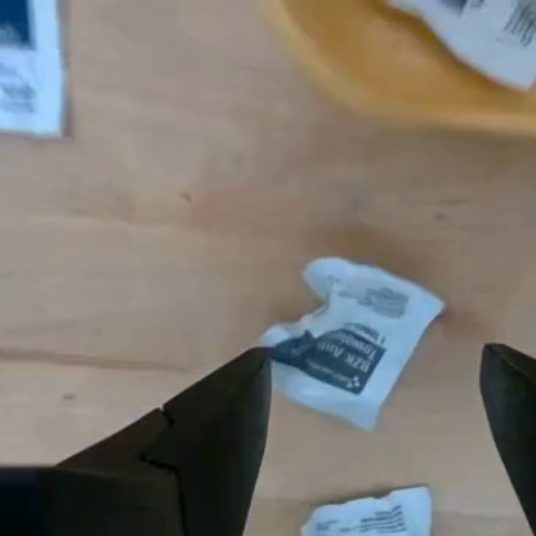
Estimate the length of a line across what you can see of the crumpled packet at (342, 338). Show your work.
Physical size ≈ 5.2 cm
Endpoints: (304, 404), (383, 270)
Size in pixels = √((383 - 304)² + (404 - 270)²) = 156 px
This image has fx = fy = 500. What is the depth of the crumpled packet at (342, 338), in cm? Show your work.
Depth = focal length × physical size / size in pixels = 500 × 5.2 / 156 = 16.7 cm
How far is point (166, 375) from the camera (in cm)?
16.6
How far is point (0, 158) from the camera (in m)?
0.150
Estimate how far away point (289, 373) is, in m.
0.161
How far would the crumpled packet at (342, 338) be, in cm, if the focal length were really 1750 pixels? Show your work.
Depth = focal length × physical size / size in pixels = 1750 × 5.2 / 156 = 58.3 cm
